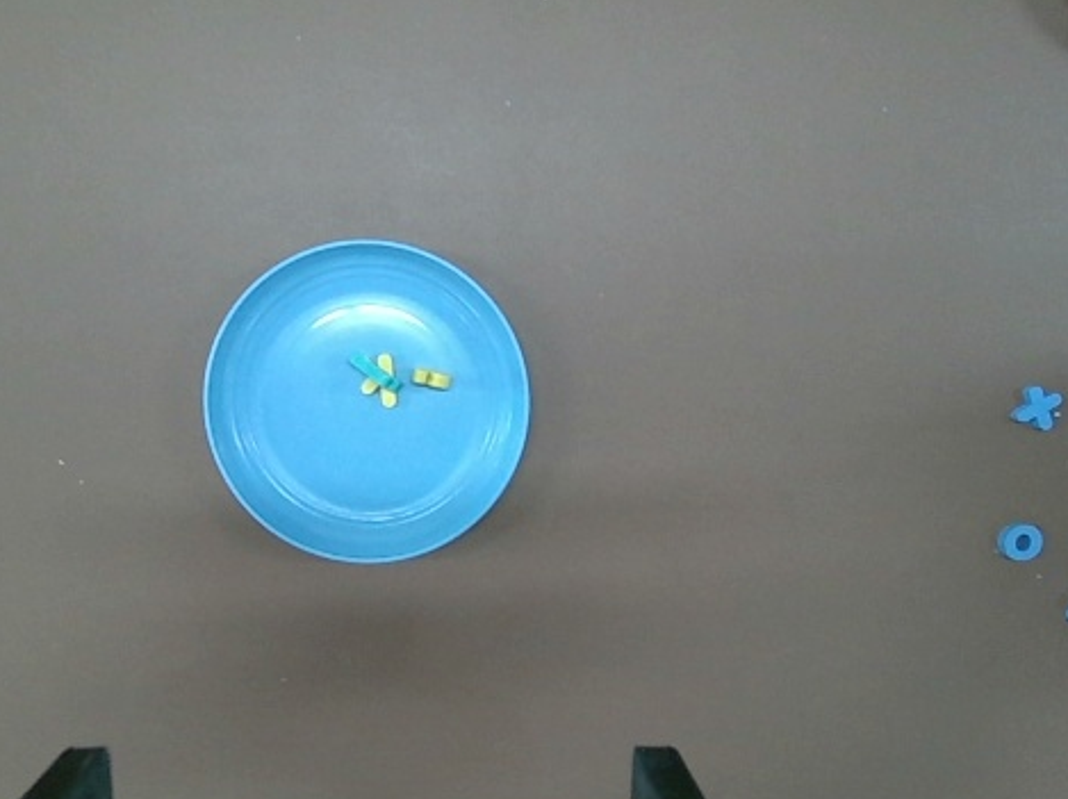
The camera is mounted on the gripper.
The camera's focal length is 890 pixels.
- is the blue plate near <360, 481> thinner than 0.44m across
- yes
